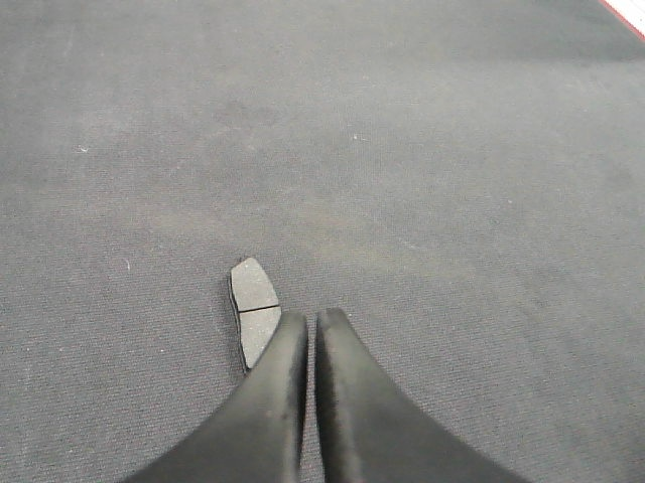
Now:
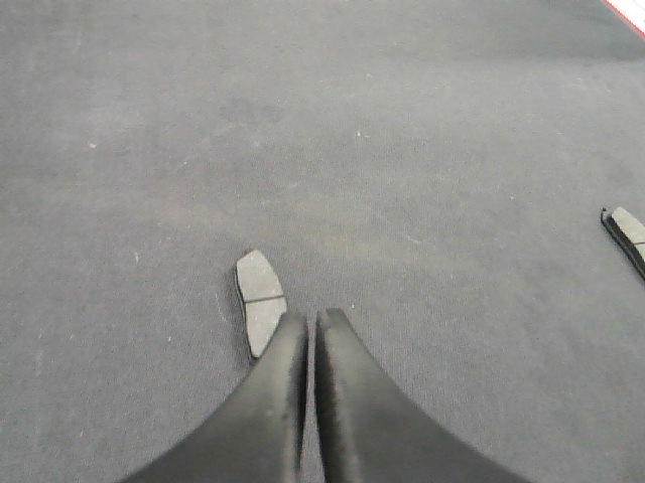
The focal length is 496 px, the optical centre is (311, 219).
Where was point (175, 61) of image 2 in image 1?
[169, 63]
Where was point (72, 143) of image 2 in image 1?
[62, 148]
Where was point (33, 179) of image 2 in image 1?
[22, 186]
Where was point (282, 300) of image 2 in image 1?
[277, 309]
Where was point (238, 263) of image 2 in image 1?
[232, 271]
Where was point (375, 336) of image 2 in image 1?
[372, 346]
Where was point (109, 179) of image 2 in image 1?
[100, 185]
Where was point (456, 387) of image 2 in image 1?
[454, 398]
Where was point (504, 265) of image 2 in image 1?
[503, 271]
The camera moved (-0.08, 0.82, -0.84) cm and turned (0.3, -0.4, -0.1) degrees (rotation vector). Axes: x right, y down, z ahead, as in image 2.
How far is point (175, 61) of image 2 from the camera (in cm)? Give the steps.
Match in image 1: (169, 63)
Lens distortion: small
Without the rotation = (169, 63) rotated by (-0.3, 0.4, 0.1) degrees = (173, 66)
Shift in y = 66 - 61 = 5 px, too small to triangulate
Depth by eye ~ 59.4 cm
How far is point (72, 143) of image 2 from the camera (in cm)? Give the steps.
Match in image 1: (62, 148)
Lens distortion: small
Without the rotation = (62, 148) rotated by (-0.3, 0.4, 0.1) degrees = (67, 150)
Shift in y = 150 - 143 = 7 px, too small to triangulate
Depth by eye ~ 47.8 cm
